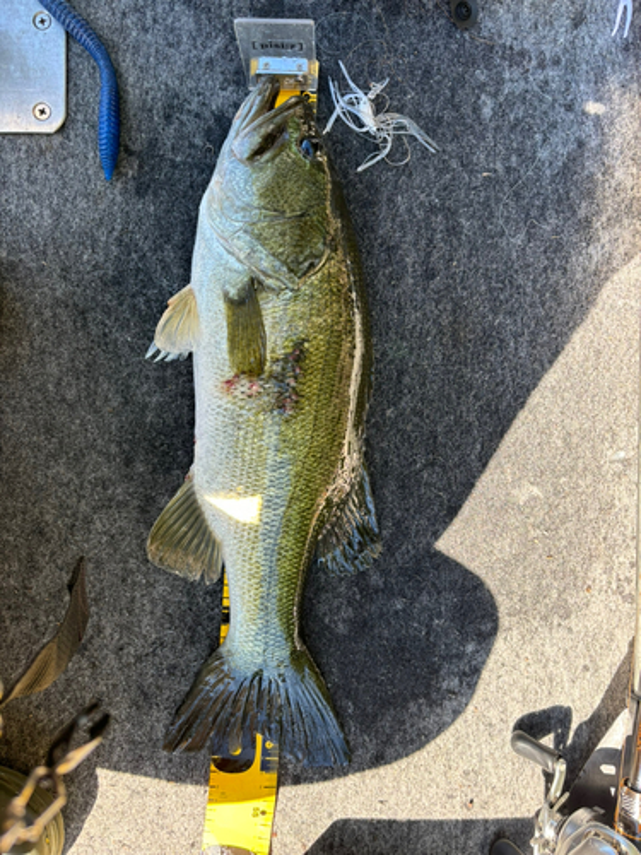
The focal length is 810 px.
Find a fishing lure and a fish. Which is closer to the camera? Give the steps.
Fishing lure: pixel (373, 122), depth ≈ 61.4 cm
Fish: pixel (270, 428), depth ≈ 52.7 cm
Compare the depths: 52.7 < 61.4
Answer: fish
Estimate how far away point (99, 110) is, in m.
0.600
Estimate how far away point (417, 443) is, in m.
0.639
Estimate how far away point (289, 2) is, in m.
0.614
